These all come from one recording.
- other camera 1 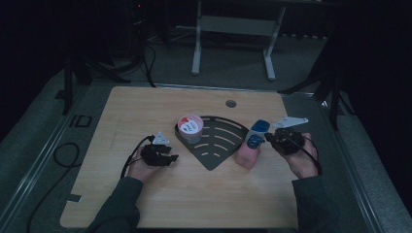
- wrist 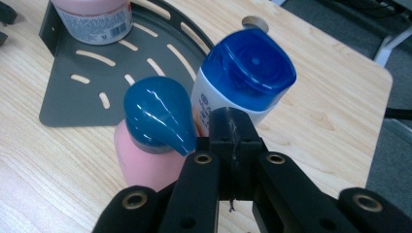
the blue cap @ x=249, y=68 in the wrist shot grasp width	4.1 cm
